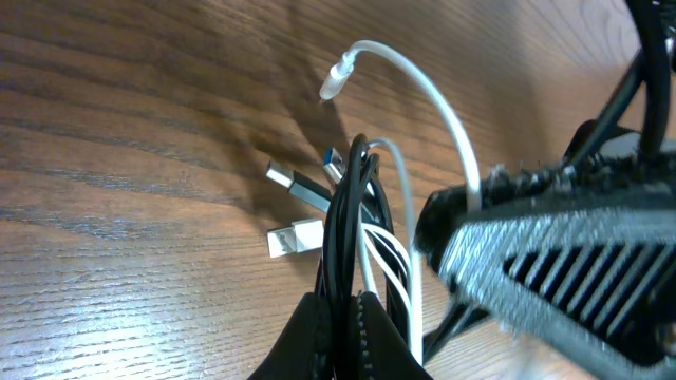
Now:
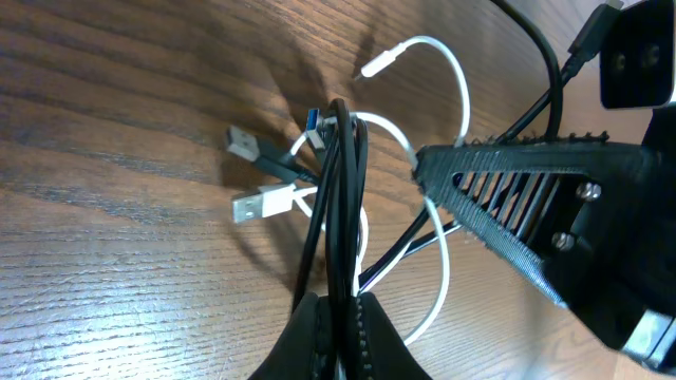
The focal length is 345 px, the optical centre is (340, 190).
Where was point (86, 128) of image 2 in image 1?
[40, 145]
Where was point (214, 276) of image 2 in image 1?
[186, 289]
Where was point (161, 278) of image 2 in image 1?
[127, 293]
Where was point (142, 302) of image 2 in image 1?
[108, 319]
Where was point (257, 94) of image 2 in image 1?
[224, 104]
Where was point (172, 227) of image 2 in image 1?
[138, 242]
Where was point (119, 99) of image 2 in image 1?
[76, 115]
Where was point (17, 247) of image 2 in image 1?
out of view
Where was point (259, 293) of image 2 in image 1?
[234, 305]
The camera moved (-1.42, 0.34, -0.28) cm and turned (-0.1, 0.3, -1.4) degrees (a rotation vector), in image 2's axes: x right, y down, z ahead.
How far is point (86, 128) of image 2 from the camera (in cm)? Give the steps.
In image 1: (40, 145)
Lens distortion: small
With the camera's turn undone = (40, 145) rotated by (0.1, -0.3, 1.4) degrees = (38, 137)
Parallax in x = 38 - 86 = -48 px
Pixels from centre = 38 - 340 = -302 px
Depth = (focal length × move right - pixels from centre × move ahead) / parallax = (345 × (-1.42) - (-302) × (-0.28)) / (-48) = (-489.9 - 84.56) / (-48) = -574.46 / (-48) = 12.0 cm
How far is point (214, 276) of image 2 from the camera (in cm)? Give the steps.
In image 1: (186, 289)
Lens distortion: small
With the camera's turn undone = (186, 289) rotated by (0.1, -0.3, 1.4) degrees = (182, 285)
Parallax in x = 182 - 214 = -32 px
Pixels from centre = 182 - 340 = -158 px
Depth = (focal length × move right - pixels from centre × move ahead) / parallax = (345 × (-1.42) - (-158) × (-0.28)) / (-32) = (-489.9 - 44.24) / (-32) = -534.14 / (-32) = 16.7 cm
